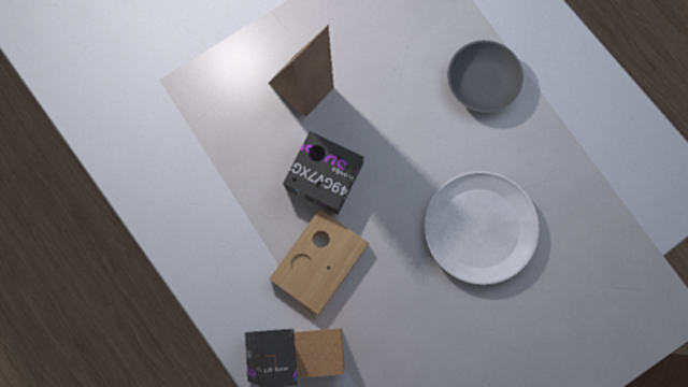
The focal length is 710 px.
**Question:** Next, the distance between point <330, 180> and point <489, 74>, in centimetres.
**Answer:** 24.3

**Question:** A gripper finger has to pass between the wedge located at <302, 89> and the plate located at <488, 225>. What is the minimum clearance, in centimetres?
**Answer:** 18.1

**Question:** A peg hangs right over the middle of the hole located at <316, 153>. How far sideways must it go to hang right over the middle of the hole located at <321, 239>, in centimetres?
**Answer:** 9.8

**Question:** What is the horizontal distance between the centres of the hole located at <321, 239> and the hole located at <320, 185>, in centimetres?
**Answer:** 5.9

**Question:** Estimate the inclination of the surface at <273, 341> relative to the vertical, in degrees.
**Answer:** 73

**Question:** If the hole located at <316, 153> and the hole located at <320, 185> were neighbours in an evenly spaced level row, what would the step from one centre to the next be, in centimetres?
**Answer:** 3.9

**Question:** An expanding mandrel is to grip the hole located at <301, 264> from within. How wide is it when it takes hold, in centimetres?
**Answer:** 2.6

